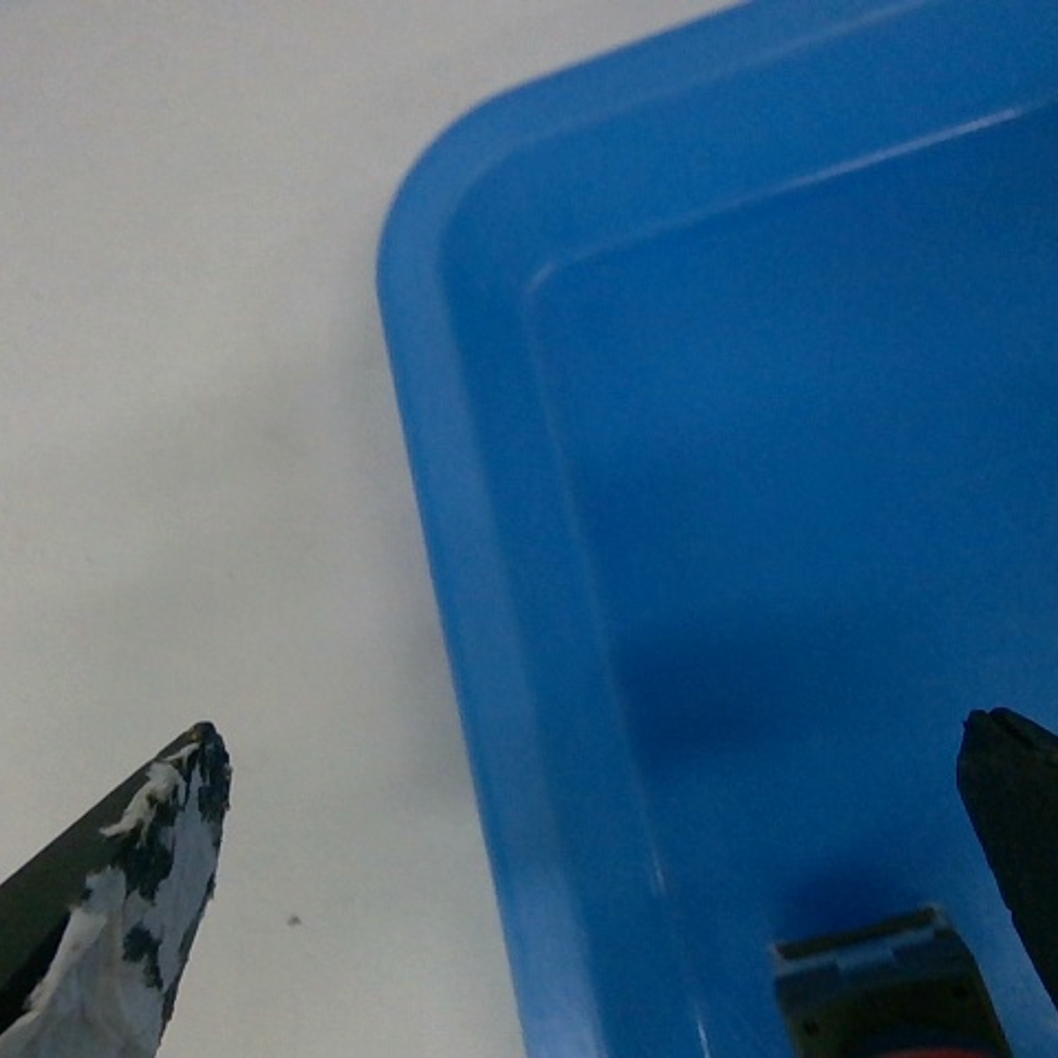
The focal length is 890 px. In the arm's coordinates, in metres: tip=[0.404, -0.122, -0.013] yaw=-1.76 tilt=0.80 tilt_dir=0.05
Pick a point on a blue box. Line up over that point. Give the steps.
Blue box: pixel (794, 309)
Spot straight below the gripper: (666, 755)
Gap right in the image ~ 0.033 m
Gap up in the image ~ 0.089 m
Image right, in the arm's axes = (cos(yaw), sin(yaw)) = (cos(-1.76), sin(-1.76)) = (-0.188, -0.982)
Image up, in the arm's axes = (-sin(yaw), cos(yaw)) = (0.982, -0.188)
Move = gap right * image right + gap up * image up = 0.033 * (-0.188, -0.982) + 0.089 * (0.982, -0.188) = (0.081, -0.049) m
Target = tip + move = (0.404, -0.122) + (0.081, -0.049) = (0.485, -0.171) m
Length of the move = sqrt(0.081**2 + (-0.049)**2) = 0.095 m
Lined up already (within 0.02 m)? 0.095 >= 0.02, so no
